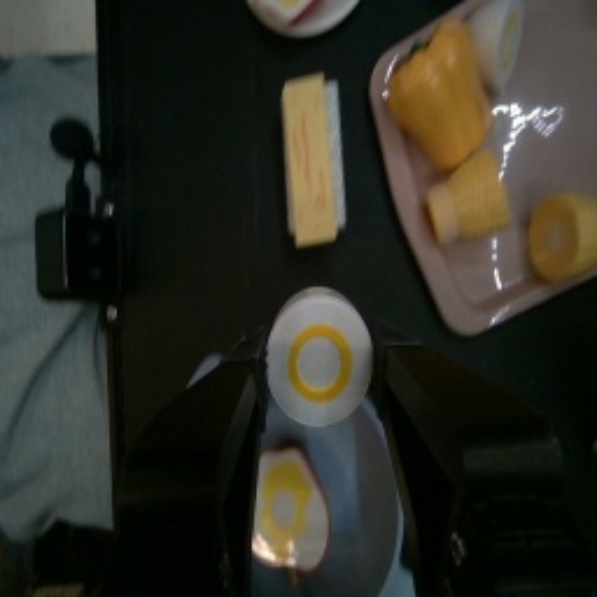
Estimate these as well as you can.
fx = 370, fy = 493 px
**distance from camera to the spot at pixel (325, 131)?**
0.249 meters

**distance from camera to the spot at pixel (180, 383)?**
0.289 meters

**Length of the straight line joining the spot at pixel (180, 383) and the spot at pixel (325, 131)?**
0.180 meters

